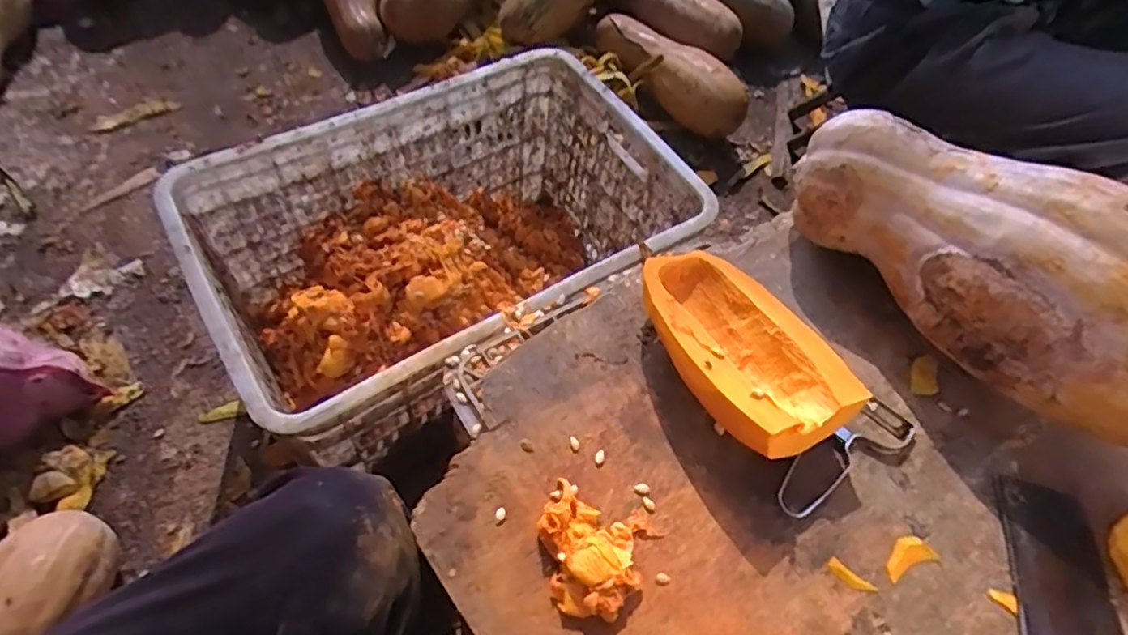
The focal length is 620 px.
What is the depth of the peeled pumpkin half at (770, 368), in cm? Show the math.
Edge pixels: (647, 258), (827, 437)
True size ≈ 22.0 cm
Apparent size = √((827 − 647)² + (437 − 258)²) = 254 px
Distance = focal length × true size / apparent size = 620 × 22.0 / 254 = 53.7 cm
